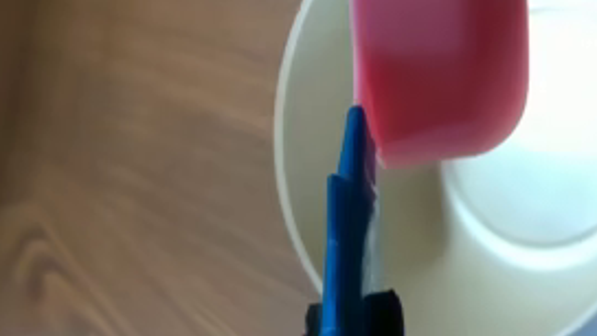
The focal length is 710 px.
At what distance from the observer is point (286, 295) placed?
453 millimetres

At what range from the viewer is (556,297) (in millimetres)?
246

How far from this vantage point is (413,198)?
303 millimetres

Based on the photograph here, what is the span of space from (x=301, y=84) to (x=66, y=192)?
1.693 feet

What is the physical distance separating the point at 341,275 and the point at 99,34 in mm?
671

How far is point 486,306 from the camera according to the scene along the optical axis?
25.8 cm

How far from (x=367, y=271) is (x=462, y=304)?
18.3 centimetres

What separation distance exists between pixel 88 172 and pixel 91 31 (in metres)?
0.145

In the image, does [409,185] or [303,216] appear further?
[409,185]

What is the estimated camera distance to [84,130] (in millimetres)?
726

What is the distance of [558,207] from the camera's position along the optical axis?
0.259m

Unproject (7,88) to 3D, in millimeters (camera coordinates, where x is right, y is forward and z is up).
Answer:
(-356, 906, 99)

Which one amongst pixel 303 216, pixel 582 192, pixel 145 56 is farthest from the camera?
pixel 145 56

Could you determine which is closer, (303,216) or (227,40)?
(303,216)

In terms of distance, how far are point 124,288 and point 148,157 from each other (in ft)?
0.384

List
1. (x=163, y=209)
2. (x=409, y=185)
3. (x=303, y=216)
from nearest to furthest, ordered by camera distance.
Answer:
(x=303, y=216) < (x=409, y=185) < (x=163, y=209)

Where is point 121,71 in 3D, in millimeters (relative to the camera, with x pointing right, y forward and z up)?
(-160, 666, 89)

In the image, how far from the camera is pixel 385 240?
293 mm

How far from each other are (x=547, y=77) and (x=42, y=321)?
2.161ft

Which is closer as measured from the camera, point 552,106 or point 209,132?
point 552,106

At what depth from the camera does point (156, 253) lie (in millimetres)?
592

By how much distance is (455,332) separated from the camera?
0.803ft

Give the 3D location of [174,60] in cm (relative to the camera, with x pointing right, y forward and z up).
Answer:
(-10.0, 59.0, 8.9)
